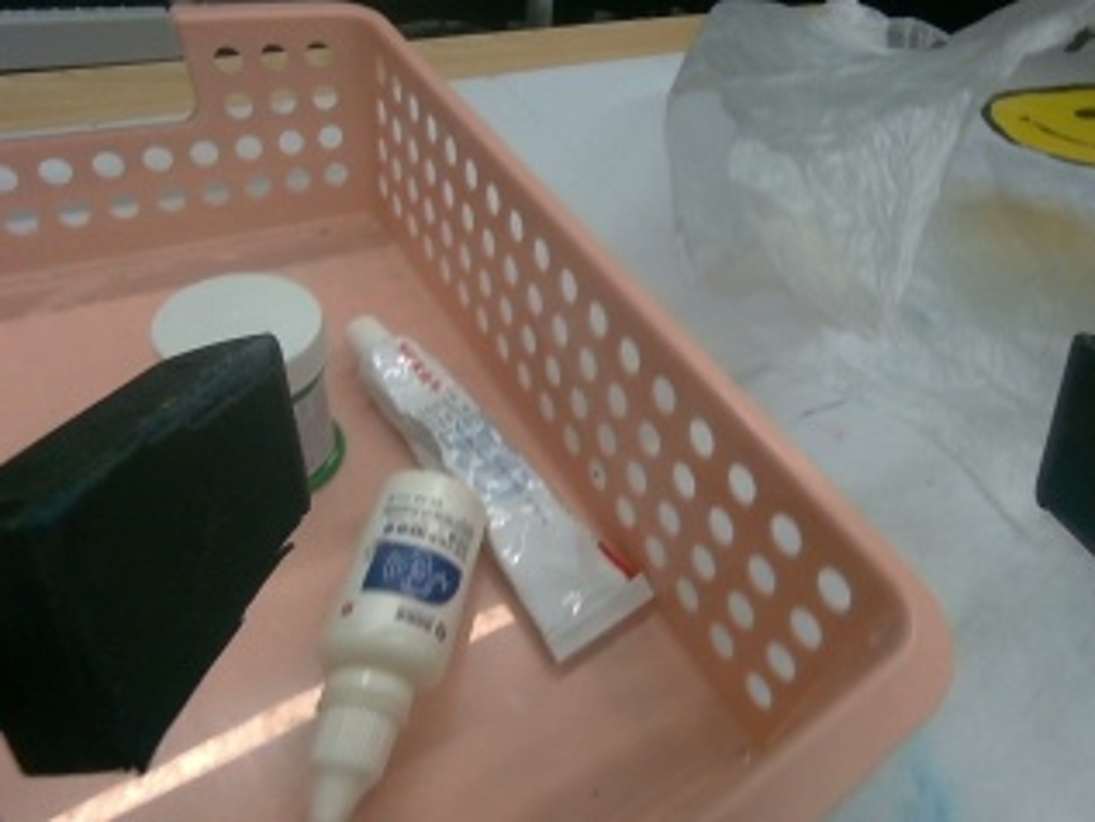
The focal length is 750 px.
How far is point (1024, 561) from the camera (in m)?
0.253
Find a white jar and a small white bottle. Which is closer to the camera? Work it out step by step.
White jar: at (236, 305), depth ≈ 19.5 cm
Small white bottle: at (395, 633), depth ≈ 16.9 cm
Depths: 16.9 < 19.5
Closer: small white bottle
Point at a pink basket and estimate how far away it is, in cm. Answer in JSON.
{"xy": [333, 177], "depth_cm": 30.0}
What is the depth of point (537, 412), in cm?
24.1
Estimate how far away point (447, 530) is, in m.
0.189
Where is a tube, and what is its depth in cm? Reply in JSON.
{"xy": [578, 588], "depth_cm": 20.5}
